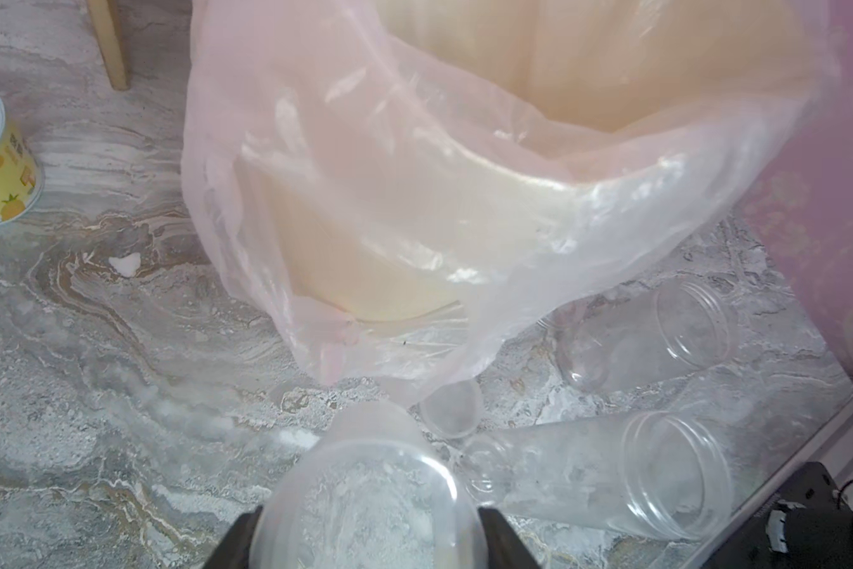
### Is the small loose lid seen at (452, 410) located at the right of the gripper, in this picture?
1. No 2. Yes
2

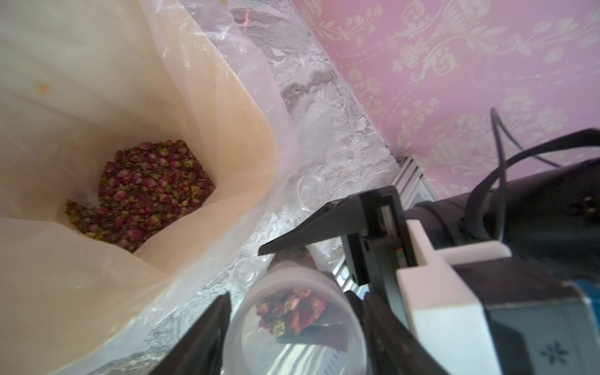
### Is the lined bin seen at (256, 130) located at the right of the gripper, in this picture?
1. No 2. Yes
1

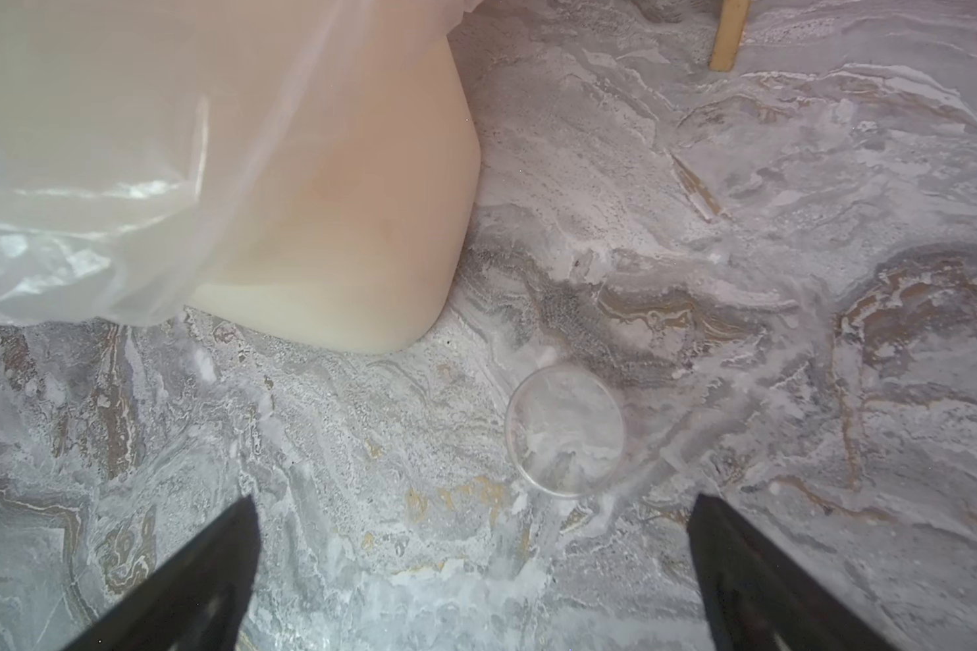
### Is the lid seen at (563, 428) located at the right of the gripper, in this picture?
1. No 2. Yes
2

